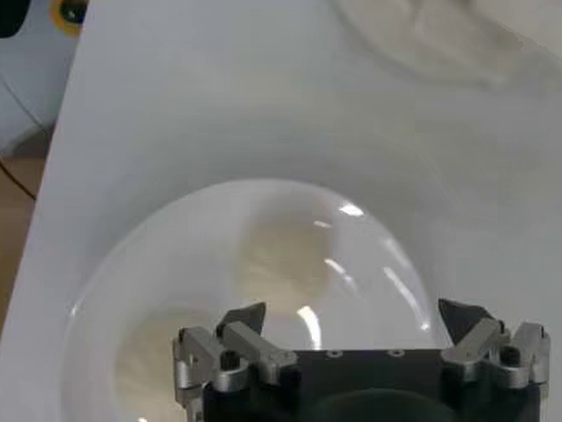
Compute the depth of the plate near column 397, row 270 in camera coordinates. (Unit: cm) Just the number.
40.3
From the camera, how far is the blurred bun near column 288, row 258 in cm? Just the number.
38.9
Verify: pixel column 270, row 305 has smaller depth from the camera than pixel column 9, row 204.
yes
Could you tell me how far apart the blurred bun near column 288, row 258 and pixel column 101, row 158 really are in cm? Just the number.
17.7
